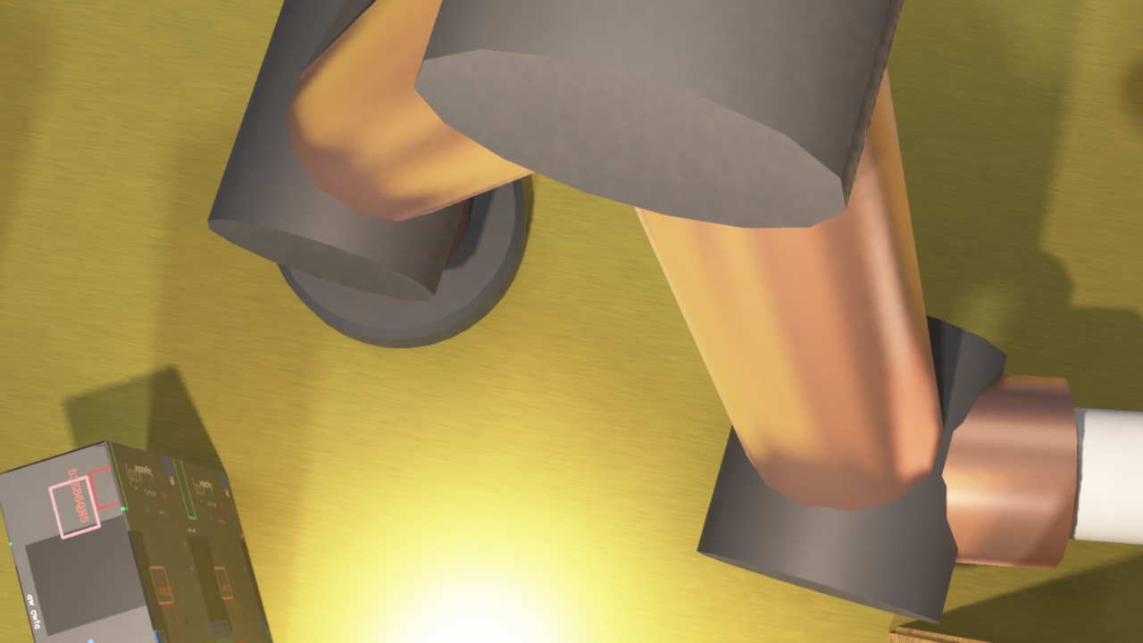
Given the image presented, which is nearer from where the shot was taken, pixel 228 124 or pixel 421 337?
pixel 421 337

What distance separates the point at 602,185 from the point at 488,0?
2.74 inches

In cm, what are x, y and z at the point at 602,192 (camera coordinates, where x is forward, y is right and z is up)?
(32.5, 0.7, 2.8)

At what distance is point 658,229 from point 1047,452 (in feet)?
0.661

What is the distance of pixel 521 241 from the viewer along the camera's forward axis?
25.97 inches

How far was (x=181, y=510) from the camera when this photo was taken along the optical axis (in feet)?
1.860

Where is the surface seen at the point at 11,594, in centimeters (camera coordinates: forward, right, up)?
(65.9, -25.0, -12.2)

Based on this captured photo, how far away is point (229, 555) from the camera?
24.49 inches

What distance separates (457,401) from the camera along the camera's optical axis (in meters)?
0.673

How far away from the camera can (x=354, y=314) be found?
644 millimetres

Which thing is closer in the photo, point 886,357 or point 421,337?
point 886,357

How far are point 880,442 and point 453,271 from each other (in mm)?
261

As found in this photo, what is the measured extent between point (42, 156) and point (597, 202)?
0.262 meters

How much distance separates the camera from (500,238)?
25.57 inches

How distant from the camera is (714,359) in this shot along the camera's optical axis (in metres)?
0.408

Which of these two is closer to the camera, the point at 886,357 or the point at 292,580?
the point at 886,357

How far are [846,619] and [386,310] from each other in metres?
0.245

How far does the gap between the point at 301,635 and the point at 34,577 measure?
18.6 cm

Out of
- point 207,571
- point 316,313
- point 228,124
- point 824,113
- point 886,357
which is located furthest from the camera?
point 228,124

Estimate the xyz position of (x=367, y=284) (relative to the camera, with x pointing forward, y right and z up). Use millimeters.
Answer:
(563, -78, 14)

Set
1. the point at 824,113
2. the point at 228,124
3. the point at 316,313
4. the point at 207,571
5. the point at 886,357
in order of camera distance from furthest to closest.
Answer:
the point at 228,124 > the point at 316,313 > the point at 207,571 > the point at 886,357 > the point at 824,113

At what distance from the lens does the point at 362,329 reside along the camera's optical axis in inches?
25.39

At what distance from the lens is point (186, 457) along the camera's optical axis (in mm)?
669
